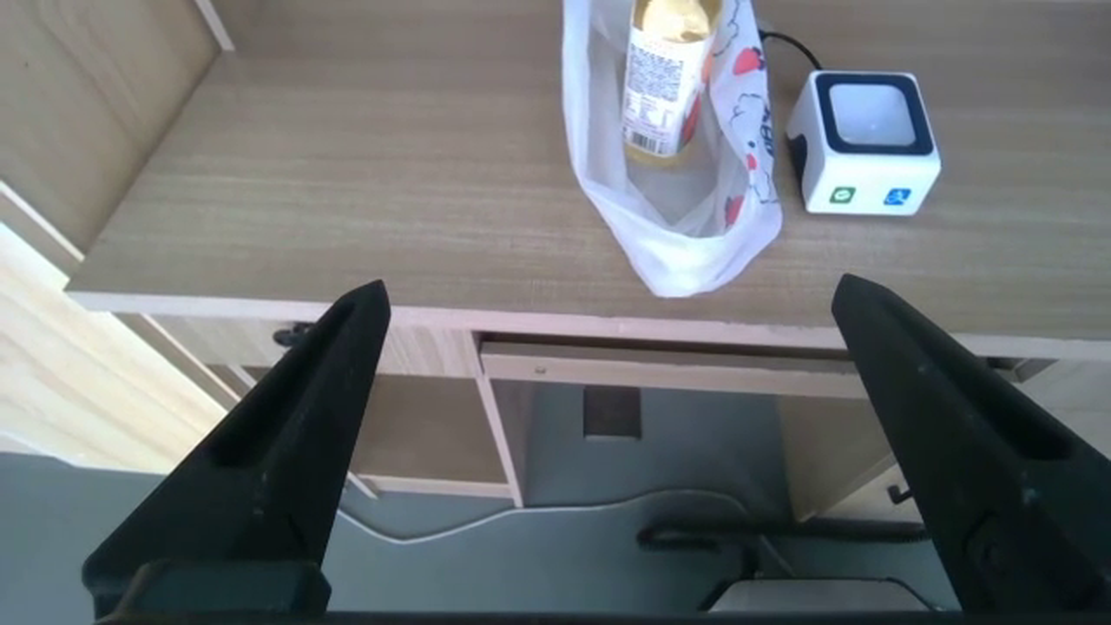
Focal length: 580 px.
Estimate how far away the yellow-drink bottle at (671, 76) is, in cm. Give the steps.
Real span ≈ 6.7 cm
Endpoints: (625, 69), (705, 82)
Span in the image = sqrt((705 - 625)^2 + (82 - 69)^2) = 81 px
Depth = focal length * real span / span in the image = 580 * 6.7 / 81 = 48.0 cm
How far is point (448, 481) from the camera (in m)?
1.004
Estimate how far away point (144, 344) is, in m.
0.601
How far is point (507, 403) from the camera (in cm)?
78.5
